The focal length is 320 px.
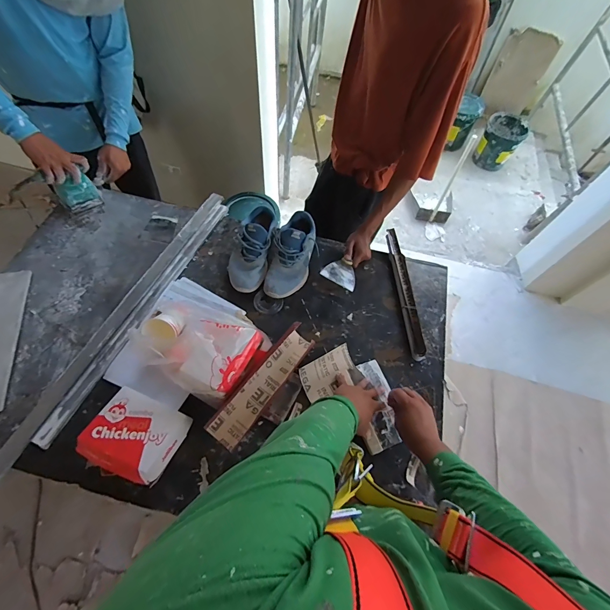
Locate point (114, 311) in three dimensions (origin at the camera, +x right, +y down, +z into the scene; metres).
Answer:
(-0.489, 0.016, 0.827)

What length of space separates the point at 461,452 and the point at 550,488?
0.365m

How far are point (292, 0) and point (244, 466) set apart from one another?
1.848 metres

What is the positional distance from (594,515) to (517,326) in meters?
0.898

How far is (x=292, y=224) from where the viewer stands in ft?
3.033

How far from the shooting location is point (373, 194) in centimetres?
107.0

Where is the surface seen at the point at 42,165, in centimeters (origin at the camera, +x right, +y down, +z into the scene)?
(-69.2, -36.7, 84.8)

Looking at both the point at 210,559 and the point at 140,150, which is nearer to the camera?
the point at 210,559

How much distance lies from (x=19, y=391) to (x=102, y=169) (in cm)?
70.2

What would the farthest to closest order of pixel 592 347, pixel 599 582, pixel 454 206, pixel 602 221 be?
pixel 454 206 → pixel 592 347 → pixel 602 221 → pixel 599 582

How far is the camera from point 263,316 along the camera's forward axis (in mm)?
862

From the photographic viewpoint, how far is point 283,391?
0.767 meters

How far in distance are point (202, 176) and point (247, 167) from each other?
0.854ft

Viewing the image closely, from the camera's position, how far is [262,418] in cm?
73.8

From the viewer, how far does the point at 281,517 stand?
0.687 feet

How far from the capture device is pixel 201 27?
120.0 centimetres

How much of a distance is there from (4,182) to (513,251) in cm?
335.5

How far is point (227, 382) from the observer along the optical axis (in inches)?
26.34

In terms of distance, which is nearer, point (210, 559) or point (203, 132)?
point (210, 559)

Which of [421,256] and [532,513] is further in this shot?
[421,256]

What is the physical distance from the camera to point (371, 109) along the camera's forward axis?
86.8cm

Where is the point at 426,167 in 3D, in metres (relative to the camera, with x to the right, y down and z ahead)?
(0.312, -0.354, 0.827)

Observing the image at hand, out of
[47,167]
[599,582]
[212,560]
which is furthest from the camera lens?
[599,582]
